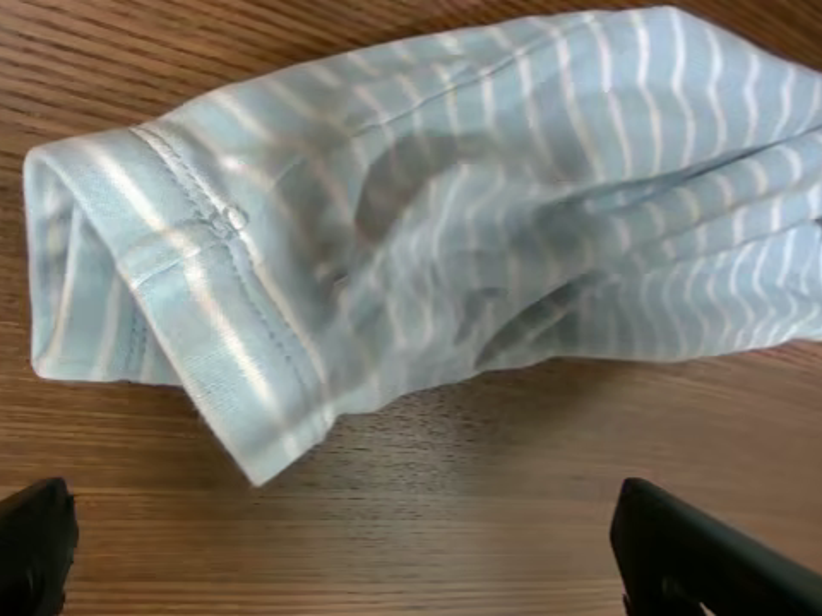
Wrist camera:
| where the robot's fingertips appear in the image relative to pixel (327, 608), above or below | Above. |
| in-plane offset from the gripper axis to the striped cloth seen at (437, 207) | 0.9 inches right and 1.4 inches up. |
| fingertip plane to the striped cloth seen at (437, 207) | 2.5 inches. |
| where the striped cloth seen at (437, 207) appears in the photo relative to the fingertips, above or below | Above. |
